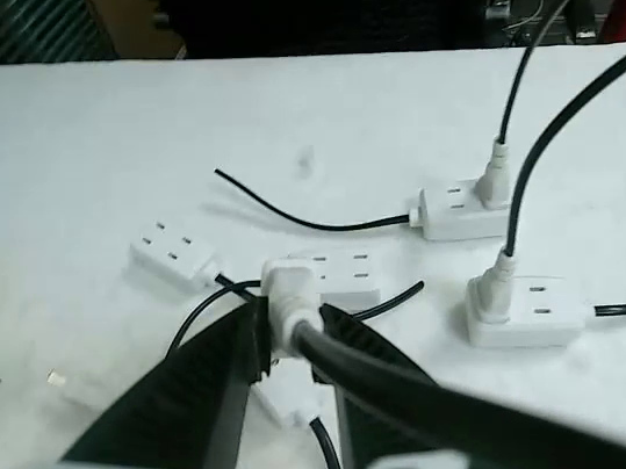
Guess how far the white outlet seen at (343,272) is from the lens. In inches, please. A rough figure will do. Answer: 11 in
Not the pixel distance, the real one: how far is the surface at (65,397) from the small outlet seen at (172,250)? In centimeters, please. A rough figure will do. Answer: 10 cm
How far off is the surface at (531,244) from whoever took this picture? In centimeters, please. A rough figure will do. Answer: 29 cm
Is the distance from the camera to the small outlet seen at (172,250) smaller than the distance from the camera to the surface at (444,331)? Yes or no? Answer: no
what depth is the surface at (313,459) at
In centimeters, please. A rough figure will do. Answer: 24 cm
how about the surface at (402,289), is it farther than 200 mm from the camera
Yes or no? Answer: yes
